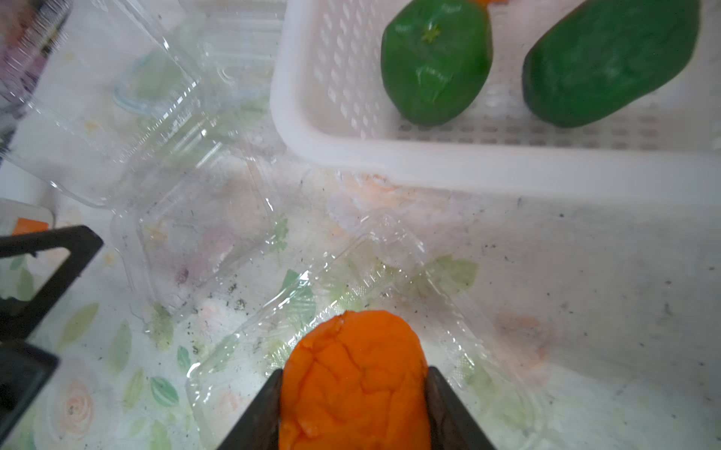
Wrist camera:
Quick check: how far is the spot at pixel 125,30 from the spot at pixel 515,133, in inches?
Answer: 18.4 in
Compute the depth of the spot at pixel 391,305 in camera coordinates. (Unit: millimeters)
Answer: 189 mm
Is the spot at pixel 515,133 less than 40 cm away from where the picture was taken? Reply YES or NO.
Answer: YES
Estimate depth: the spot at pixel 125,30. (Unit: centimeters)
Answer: 32.3 cm
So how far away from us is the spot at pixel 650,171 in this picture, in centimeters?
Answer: 8.0 cm
